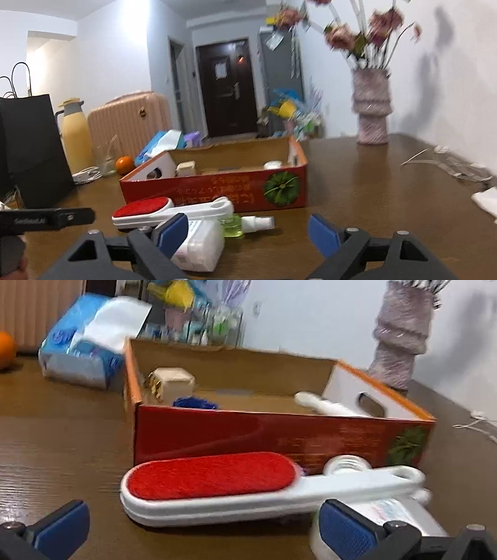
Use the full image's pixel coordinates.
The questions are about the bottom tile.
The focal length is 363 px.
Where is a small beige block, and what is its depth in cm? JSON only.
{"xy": [171, 384], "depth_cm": 44.3}
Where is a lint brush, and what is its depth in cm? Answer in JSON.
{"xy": [222, 488], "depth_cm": 24.1}
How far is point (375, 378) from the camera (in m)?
0.769
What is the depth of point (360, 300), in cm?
119.1
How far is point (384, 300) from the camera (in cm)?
72.7
